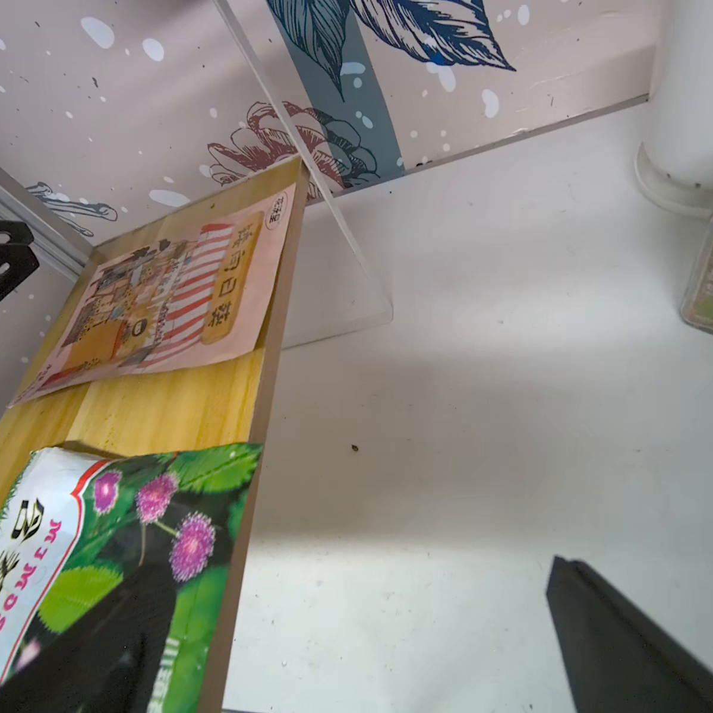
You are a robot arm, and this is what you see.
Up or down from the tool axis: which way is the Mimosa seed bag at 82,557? Down.
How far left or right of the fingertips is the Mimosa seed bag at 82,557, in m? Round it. Left 0.11 m.
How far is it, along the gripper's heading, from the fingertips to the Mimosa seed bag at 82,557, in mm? About 41 mm.
